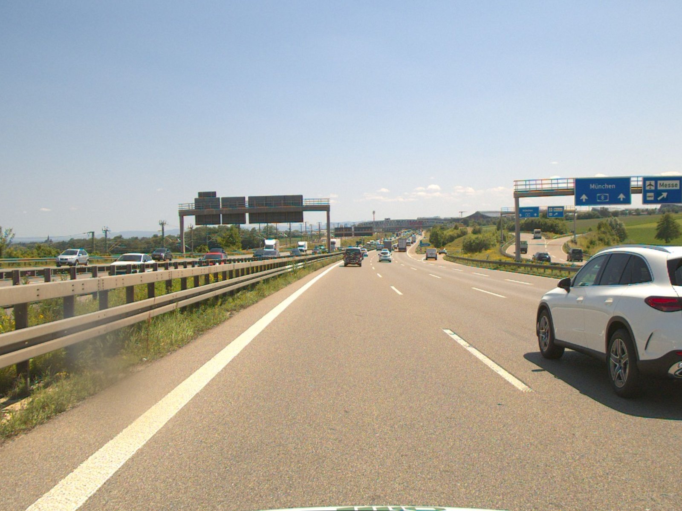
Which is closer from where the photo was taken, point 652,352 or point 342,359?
point 652,352

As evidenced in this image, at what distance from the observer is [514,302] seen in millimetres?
22223

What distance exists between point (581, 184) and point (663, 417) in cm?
6238

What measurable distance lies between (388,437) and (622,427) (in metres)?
2.23

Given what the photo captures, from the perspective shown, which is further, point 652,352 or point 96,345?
point 96,345

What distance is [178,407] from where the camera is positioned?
22.8 ft

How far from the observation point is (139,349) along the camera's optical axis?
34.0ft

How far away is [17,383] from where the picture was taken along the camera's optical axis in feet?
24.9

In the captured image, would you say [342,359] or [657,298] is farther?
[342,359]

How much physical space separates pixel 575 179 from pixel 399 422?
6334 centimetres

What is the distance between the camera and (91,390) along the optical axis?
292 inches

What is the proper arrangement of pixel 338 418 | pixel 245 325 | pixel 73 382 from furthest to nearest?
pixel 245 325, pixel 73 382, pixel 338 418

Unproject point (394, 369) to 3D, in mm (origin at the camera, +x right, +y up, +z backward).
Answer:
(730, -1470, -9273)

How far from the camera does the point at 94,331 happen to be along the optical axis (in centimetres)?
883

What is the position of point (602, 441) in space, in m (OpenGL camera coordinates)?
(2.19, -1.48, -5.73)

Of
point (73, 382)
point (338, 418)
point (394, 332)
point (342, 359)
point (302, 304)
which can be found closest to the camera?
point (338, 418)

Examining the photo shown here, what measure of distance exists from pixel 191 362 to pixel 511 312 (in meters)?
11.1

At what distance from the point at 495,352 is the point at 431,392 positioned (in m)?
3.59

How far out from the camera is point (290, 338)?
12.6 meters

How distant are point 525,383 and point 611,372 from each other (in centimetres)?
157

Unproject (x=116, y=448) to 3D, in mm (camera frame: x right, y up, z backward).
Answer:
(-1770, -1453, -5471)

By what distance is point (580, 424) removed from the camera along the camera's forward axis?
638cm

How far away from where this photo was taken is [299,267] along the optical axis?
151ft
